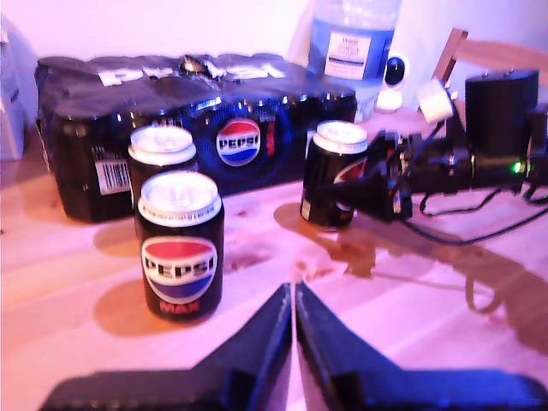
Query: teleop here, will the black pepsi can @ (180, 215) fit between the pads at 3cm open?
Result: Nope
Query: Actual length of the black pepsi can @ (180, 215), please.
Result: About 11.9cm
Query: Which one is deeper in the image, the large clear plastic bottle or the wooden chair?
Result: The wooden chair
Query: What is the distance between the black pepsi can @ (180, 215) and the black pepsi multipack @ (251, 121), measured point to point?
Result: About 23.4cm
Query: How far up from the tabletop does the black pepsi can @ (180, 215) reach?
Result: About 11.4cm
